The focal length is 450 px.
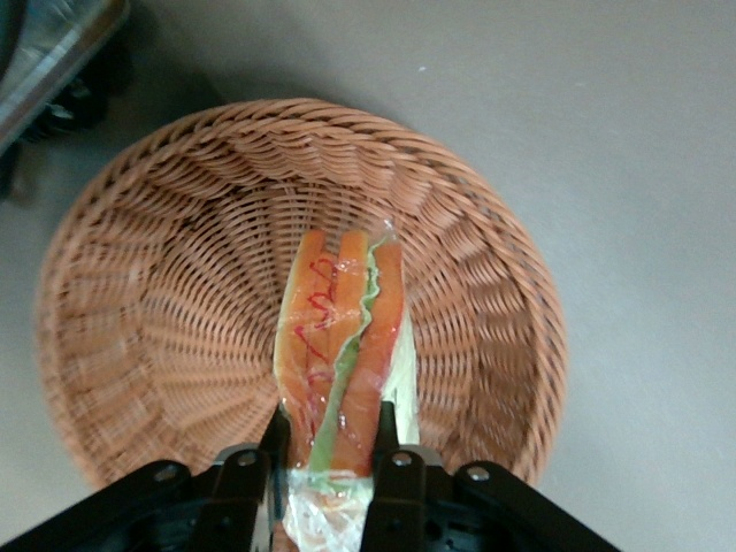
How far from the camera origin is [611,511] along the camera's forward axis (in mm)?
317

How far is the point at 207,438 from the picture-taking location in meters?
0.30

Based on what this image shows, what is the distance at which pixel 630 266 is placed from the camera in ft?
0.90

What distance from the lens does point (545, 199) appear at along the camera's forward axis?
265 millimetres

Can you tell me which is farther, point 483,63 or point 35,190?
point 35,190

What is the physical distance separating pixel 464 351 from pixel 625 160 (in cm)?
14.6

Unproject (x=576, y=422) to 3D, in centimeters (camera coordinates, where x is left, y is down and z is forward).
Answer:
(-13.9, 9.5, 30.0)

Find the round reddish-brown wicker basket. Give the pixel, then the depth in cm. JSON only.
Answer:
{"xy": [173, 311], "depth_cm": 28.1}

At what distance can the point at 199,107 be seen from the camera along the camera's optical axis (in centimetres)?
26.3

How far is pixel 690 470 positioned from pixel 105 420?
38.9 cm

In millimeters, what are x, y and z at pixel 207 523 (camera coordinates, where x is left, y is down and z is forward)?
(32, 48, 87)

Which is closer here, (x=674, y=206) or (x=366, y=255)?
(x=366, y=255)

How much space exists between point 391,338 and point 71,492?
33.2cm

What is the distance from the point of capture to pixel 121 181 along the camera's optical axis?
0.22m

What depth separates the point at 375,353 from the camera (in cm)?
15.2

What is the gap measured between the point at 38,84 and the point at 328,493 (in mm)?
205

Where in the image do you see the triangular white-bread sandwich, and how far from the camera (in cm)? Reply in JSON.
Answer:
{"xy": [343, 345], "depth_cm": 15.1}

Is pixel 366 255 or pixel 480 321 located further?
pixel 480 321

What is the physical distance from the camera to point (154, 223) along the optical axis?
10.10 inches
